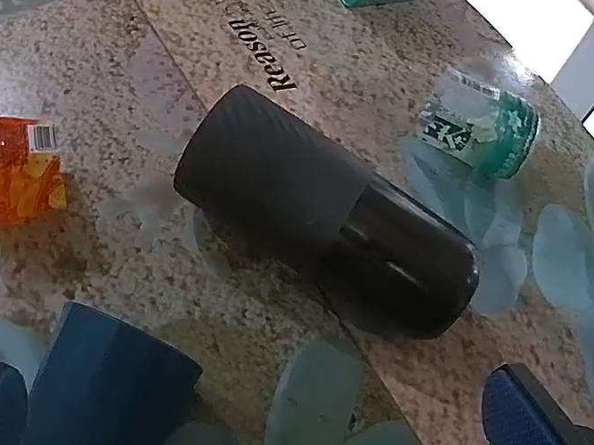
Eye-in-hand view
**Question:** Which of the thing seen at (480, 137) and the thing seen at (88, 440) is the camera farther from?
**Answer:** The thing seen at (480, 137) is further.

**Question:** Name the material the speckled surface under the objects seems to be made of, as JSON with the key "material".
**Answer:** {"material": "granite or a similar speckled stone"}

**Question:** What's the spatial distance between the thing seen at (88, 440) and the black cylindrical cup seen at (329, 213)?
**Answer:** Just about 162 millimeters.

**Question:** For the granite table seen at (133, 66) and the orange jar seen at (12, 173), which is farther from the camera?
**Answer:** The farther one is the granite table.

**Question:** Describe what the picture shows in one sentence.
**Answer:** A black cylindrical object lies on a speckled brown surface with printed lettering and pale oval patterns, near a small green-and-clear container and a partly visible orange item.

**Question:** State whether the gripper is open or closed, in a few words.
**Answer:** It looks open.

